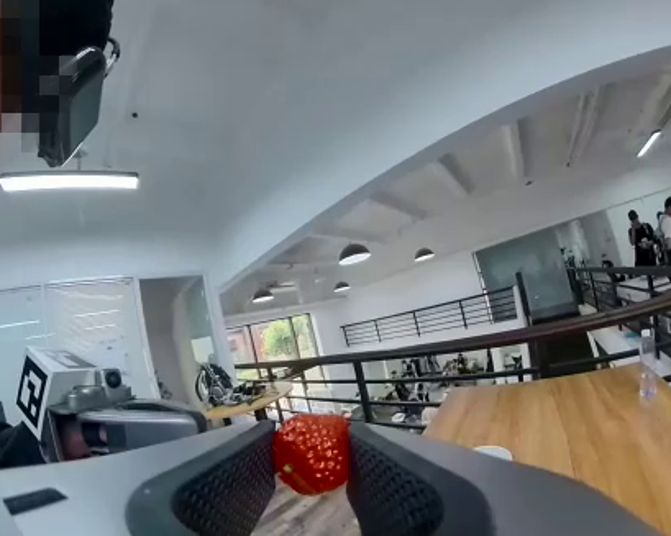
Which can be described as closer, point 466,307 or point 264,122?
point 264,122

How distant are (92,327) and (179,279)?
45.07 inches

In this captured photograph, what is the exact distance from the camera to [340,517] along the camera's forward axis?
101.5 centimetres

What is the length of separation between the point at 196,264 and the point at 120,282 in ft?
3.01

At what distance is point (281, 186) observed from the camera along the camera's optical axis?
7.162 feet

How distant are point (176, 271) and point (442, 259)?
218.88 inches

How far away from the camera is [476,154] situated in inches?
158.18

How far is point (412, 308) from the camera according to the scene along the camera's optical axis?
20.930ft

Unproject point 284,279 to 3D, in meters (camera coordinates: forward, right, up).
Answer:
(6.194, -1.278, -0.273)

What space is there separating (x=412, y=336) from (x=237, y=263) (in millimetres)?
5212

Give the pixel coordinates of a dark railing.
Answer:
(525, 345)

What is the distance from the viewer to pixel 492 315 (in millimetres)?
5156

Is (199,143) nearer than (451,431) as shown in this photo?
No

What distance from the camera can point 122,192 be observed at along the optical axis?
7.671 ft

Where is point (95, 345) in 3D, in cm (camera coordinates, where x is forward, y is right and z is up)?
(177.9, -240.8, -67.4)

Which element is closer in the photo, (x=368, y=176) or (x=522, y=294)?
(x=368, y=176)

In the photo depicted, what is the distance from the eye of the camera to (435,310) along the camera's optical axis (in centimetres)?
601.1

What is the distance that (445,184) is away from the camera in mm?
4817

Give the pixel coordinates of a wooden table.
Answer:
(607,435)
